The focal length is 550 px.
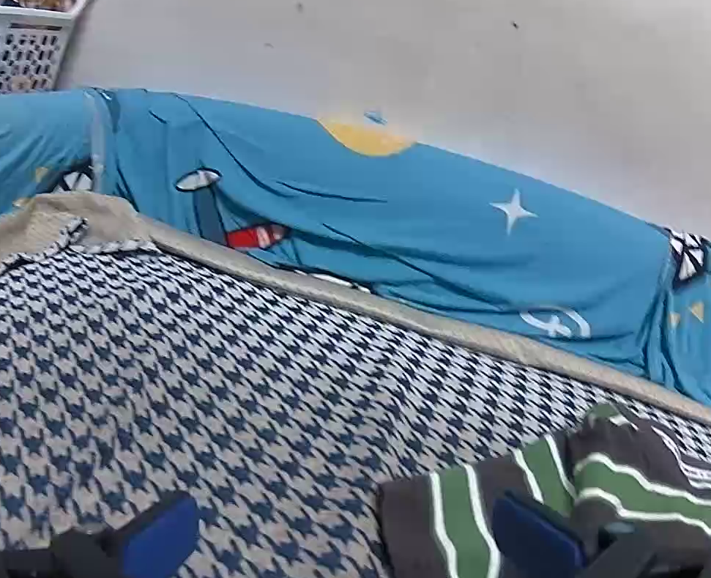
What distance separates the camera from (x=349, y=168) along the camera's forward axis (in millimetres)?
592

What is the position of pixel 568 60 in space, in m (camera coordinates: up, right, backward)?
(0.275, 0.245, -0.571)

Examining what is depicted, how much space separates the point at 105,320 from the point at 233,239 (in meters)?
0.223

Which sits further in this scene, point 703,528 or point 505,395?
point 505,395

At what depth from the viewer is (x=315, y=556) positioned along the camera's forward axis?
26.3 cm

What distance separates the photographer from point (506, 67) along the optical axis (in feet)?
1.946

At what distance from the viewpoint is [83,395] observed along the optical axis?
332 mm

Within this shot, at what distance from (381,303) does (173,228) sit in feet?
0.822

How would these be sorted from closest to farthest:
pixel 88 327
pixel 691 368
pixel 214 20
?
pixel 88 327 < pixel 691 368 < pixel 214 20

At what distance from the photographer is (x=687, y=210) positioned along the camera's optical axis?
1.871 feet

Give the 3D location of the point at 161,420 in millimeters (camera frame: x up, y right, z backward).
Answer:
(-83, -128, -337)

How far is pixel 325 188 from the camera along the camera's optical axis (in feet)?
1.945

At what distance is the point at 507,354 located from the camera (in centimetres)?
53.9

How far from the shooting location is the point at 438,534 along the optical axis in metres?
0.281

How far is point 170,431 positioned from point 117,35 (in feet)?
2.050

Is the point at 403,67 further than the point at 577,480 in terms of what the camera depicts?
Yes

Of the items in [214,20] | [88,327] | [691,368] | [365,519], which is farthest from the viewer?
[214,20]

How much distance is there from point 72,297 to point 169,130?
0.869ft

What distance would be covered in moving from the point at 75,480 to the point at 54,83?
69.9cm

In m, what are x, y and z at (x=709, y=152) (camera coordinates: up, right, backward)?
(0.183, 0.425, -0.553)

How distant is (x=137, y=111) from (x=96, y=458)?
0.482 meters

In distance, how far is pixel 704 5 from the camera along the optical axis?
0.513 meters
